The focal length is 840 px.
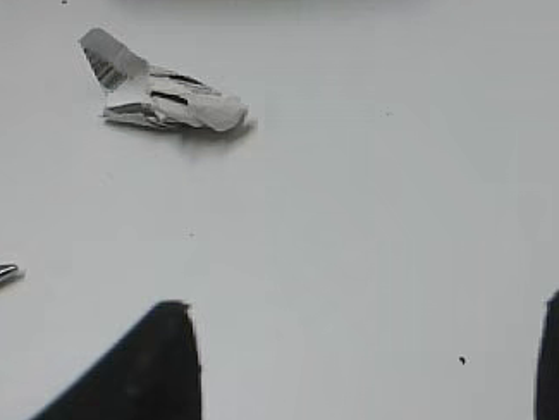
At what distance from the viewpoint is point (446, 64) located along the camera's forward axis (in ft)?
1.500

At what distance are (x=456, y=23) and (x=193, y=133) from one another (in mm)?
162

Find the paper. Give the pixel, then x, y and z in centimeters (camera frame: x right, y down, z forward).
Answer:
(160, 95), at (-6.1, -5.9, 44.4)

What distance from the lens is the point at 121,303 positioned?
39.7cm

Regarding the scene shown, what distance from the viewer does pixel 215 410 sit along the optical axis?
14.22 inches

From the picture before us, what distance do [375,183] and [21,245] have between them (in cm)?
17.2

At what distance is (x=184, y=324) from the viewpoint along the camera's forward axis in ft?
0.374

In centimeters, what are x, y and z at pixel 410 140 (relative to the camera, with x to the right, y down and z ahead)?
(6.7, -3.6, 42.9)

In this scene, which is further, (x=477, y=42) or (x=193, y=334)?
(x=477, y=42)

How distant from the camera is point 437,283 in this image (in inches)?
14.96

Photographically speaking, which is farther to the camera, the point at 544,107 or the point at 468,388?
the point at 544,107

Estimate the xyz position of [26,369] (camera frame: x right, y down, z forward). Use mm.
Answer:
(-108, 68, 385)

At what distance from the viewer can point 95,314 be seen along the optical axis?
396 mm

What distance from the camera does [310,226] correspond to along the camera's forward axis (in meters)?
0.407

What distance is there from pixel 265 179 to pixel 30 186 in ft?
0.389

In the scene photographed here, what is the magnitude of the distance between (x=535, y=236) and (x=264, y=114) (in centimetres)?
15.8

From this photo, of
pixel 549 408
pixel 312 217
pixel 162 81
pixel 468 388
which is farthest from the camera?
pixel 162 81

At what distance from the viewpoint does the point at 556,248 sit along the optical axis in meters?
0.382
